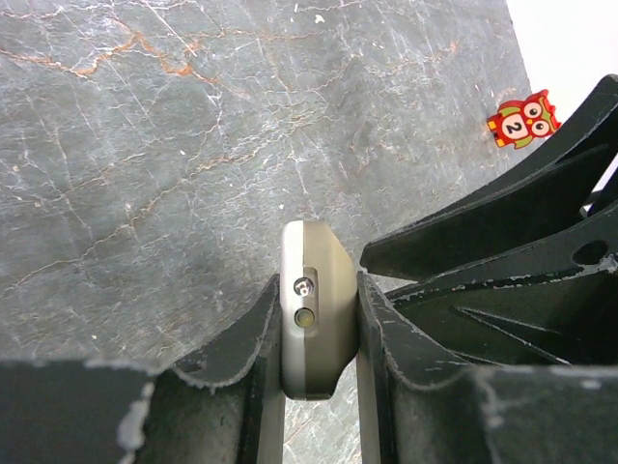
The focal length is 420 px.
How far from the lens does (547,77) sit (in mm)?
670

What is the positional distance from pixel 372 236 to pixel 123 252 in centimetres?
16.8

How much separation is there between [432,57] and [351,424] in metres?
0.356

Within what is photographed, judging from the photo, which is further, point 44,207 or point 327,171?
point 327,171

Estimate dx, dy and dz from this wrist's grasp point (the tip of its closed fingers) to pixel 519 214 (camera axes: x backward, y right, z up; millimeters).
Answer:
(-9, 77, 27)

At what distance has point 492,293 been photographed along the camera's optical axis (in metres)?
0.132

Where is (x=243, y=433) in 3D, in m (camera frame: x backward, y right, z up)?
(-0.059, -0.009, -0.029)

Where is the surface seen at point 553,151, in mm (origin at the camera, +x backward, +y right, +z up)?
(-151, 92, 30)

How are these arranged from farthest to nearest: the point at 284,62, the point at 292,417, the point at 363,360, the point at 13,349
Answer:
the point at 284,62, the point at 292,417, the point at 13,349, the point at 363,360

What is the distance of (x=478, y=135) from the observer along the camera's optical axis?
46.0 centimetres

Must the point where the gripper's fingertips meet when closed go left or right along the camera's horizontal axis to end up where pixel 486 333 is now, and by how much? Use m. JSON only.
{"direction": "right", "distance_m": 0.056}

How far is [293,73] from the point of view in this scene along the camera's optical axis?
0.271 meters

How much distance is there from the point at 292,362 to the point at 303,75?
221mm

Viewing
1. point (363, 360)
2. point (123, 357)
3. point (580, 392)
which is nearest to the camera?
point (580, 392)

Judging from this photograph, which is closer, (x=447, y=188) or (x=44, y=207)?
(x=44, y=207)

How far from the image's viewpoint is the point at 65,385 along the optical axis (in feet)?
0.112

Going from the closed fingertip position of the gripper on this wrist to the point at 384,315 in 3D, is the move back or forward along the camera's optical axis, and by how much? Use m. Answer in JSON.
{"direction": "back", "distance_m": 0.043}

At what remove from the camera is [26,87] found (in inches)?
6.52

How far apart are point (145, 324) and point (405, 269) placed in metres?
0.113

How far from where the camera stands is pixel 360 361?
11.5 centimetres

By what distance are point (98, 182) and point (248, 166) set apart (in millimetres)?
78

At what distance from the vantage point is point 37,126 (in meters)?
0.165

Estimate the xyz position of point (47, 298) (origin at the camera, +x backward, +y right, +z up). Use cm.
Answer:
(-15.6, -9.5, -2.4)

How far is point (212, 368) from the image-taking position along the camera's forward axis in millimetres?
74

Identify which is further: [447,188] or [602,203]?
[447,188]

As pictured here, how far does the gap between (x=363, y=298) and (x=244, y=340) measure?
4.3 centimetres

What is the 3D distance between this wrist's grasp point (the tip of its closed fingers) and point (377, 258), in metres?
0.040
